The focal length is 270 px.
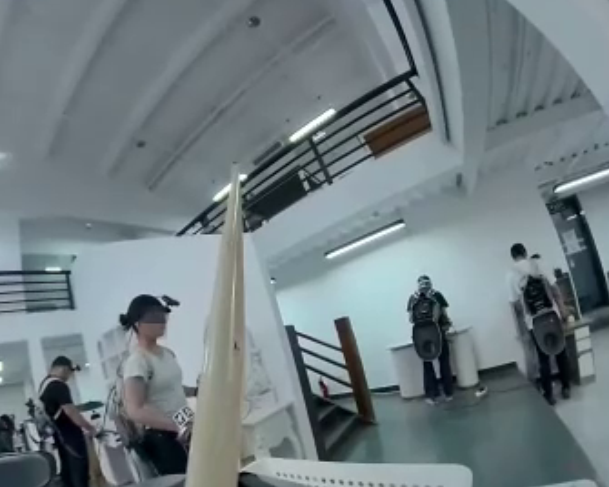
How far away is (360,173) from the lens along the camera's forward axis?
3469 mm

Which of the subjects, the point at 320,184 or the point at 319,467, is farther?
the point at 320,184

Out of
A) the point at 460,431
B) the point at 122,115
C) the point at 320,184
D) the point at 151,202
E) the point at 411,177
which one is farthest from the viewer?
the point at 151,202

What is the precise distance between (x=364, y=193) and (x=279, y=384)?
242.8 cm

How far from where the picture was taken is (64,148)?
436.4 centimetres

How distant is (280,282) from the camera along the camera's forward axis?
197.35 inches

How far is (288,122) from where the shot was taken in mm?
6687

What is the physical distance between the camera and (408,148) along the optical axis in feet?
10.69

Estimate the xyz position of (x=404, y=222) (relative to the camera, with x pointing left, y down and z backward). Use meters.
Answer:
(-1.312, -0.307, -3.823)

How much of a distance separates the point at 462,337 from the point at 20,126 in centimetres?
774.1

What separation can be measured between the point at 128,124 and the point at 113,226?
87.08 inches

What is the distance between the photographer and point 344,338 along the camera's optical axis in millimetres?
3154

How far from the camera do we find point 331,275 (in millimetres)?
4651

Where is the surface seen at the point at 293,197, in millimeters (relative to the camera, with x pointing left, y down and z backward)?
(147, -675, -4187)

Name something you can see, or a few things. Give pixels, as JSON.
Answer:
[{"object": "hanger", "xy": [215, 462]}]

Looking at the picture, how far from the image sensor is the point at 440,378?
317.1 centimetres

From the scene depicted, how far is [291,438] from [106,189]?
20.596ft

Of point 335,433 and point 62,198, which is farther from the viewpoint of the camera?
point 62,198
